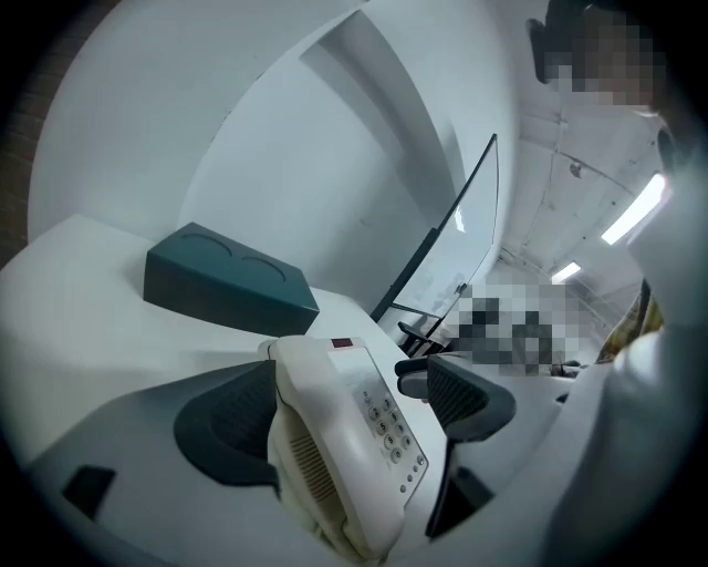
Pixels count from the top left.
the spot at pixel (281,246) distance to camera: 56cm
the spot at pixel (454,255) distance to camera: 73cm
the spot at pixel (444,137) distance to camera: 48cm
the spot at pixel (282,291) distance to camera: 23cm
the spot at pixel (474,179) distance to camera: 51cm
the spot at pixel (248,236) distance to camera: 47cm
